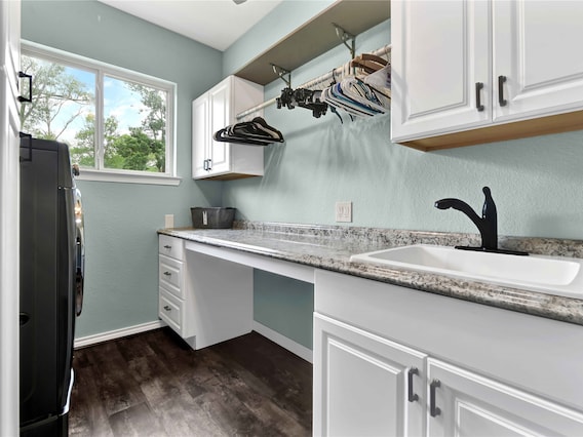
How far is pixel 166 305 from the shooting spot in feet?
8.02

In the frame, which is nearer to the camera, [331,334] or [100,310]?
[331,334]

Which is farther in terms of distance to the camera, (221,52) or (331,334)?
(221,52)

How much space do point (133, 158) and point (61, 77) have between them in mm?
754

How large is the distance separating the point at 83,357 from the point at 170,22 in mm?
2739

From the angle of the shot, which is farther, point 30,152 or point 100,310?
point 100,310

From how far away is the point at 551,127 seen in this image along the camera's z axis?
101cm

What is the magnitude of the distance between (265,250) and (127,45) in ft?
7.60

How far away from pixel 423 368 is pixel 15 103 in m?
1.19

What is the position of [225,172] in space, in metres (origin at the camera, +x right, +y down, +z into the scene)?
(-0.53, -0.36, 2.33)

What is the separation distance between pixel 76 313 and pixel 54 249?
0.39 meters

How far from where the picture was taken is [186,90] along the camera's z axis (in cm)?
275

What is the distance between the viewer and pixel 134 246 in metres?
2.50

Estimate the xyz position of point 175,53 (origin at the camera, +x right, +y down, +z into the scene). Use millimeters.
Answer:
(-1061, -1501, 2663)

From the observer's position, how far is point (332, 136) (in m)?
1.88

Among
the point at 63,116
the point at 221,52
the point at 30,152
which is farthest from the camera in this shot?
the point at 221,52

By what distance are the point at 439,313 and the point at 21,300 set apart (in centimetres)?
139

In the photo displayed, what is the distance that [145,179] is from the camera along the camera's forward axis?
2.52 metres

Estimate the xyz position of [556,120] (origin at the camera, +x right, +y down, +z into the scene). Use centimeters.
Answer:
(86, -32, 93)

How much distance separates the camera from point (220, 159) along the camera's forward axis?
7.74ft

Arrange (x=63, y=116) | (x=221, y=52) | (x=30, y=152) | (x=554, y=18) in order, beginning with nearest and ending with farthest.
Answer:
(x=554, y=18) → (x=30, y=152) → (x=63, y=116) → (x=221, y=52)

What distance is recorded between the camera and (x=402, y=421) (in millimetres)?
816

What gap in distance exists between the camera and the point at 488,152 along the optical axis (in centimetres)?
123
